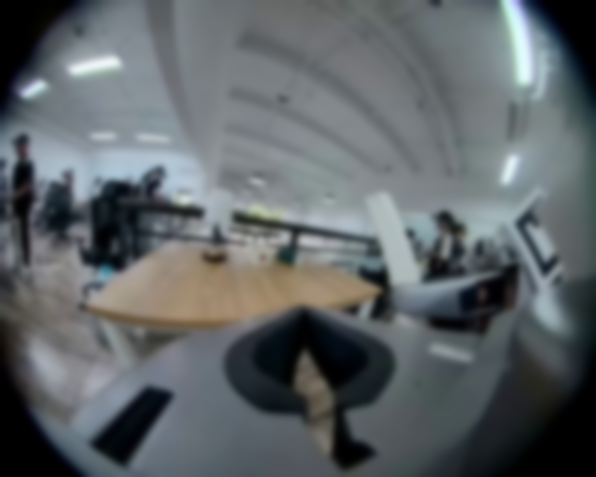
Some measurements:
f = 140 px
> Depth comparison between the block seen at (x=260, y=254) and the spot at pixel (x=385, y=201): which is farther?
The block seen at (x=260, y=254)
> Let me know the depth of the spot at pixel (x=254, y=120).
301cm
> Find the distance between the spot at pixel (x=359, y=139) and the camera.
323cm
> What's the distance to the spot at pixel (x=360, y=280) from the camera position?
82cm
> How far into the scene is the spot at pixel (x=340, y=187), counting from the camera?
612cm
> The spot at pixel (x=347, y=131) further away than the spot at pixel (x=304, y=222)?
Nope
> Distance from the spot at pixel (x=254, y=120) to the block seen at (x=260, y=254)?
404cm
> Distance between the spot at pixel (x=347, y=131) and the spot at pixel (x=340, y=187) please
315cm
